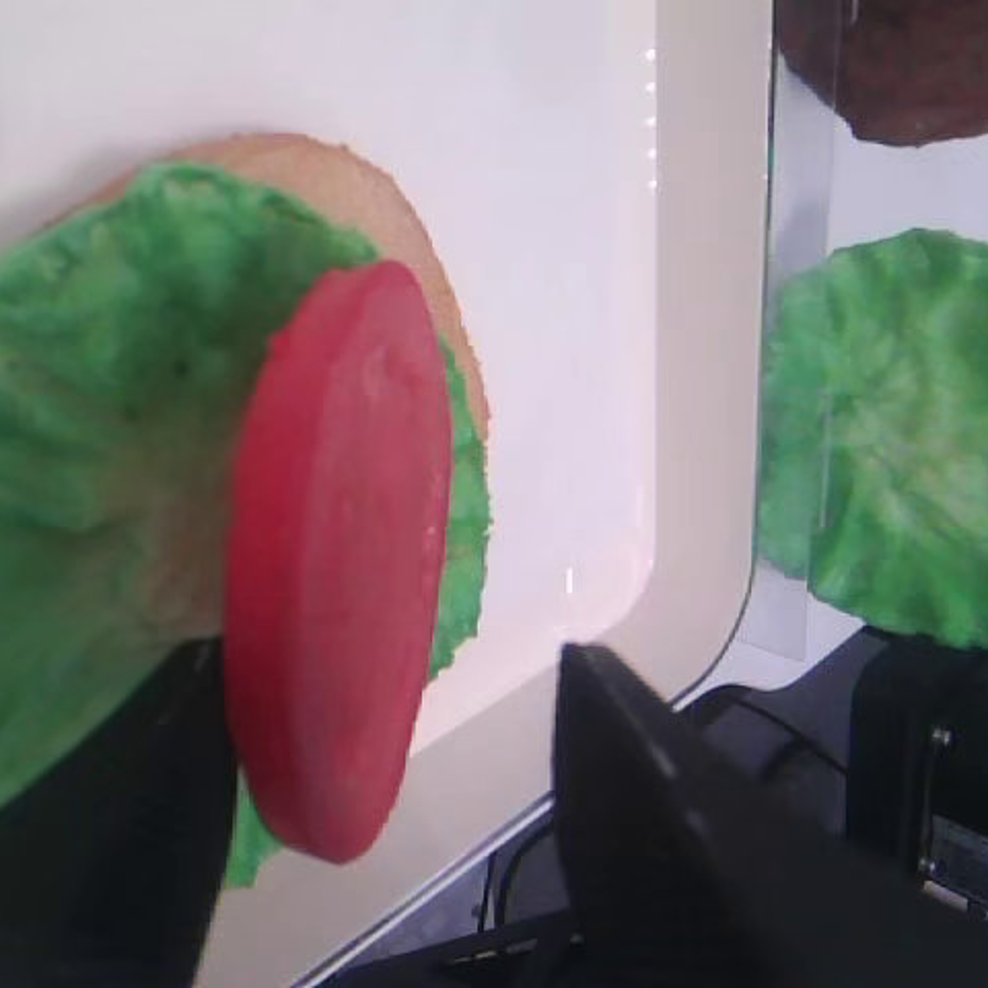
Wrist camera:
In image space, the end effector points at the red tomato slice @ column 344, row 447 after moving up.
